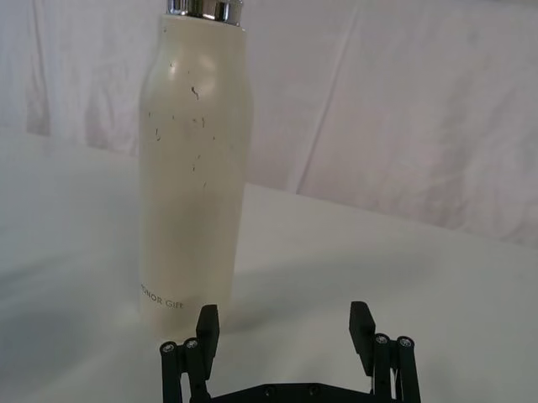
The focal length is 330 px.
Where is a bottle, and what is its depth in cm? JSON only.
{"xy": [195, 98], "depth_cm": 16.8}
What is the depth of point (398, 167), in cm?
53.1
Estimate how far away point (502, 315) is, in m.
0.321
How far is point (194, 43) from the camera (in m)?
0.163
